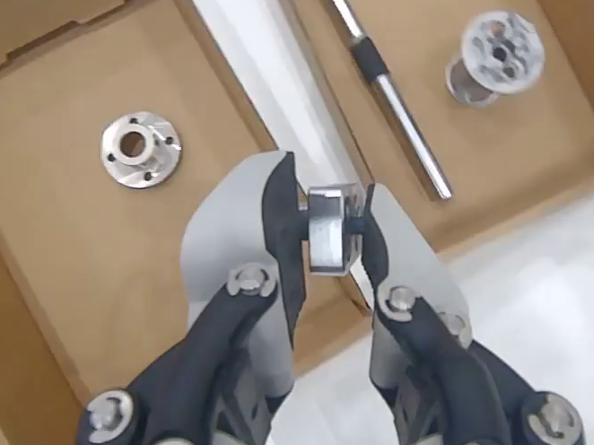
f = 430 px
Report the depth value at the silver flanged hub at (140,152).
31.3 cm.
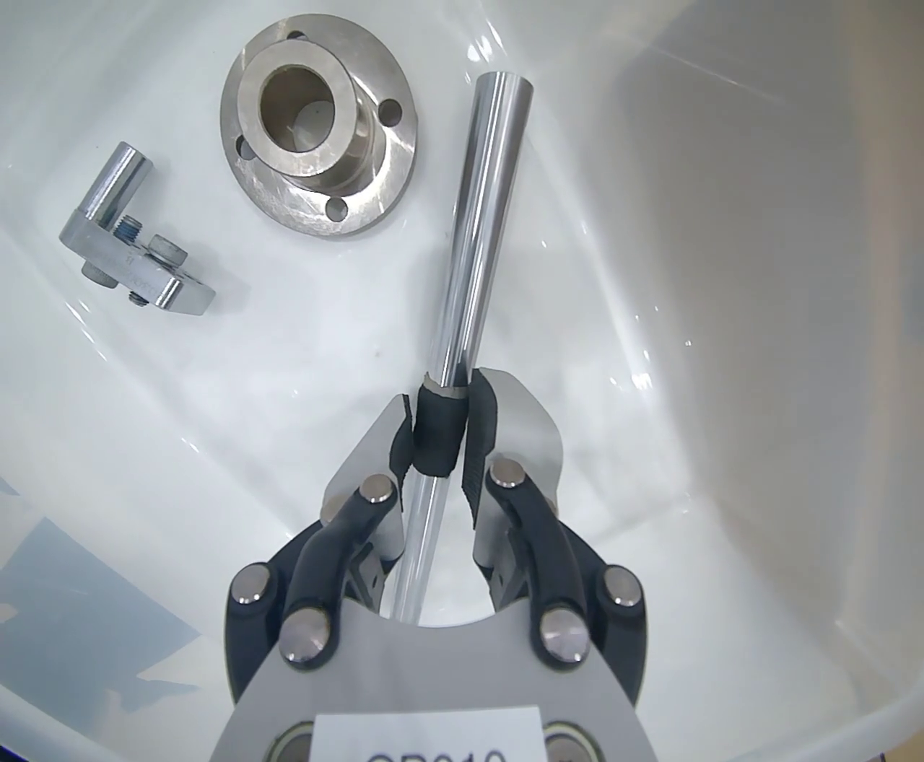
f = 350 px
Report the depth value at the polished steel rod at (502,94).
9.4 cm.
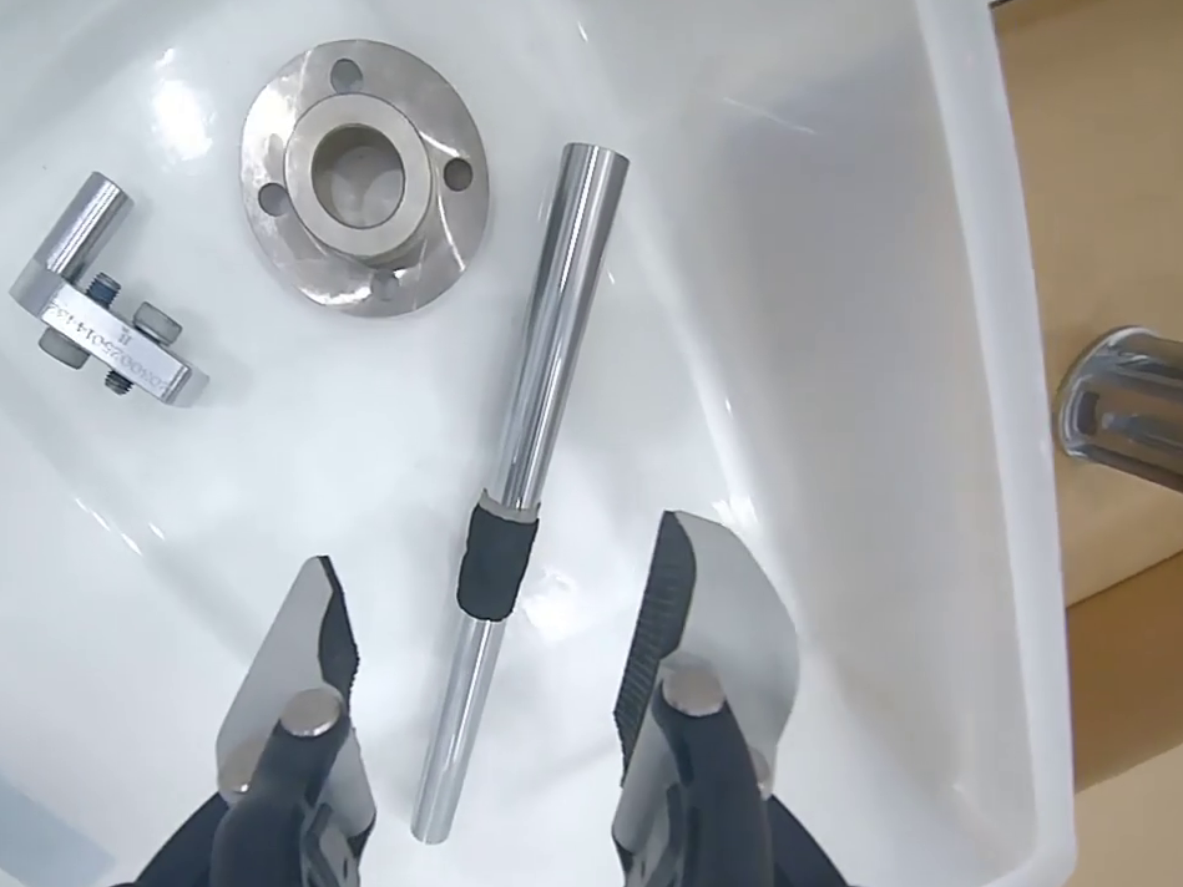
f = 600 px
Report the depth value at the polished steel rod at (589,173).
14.2 cm.
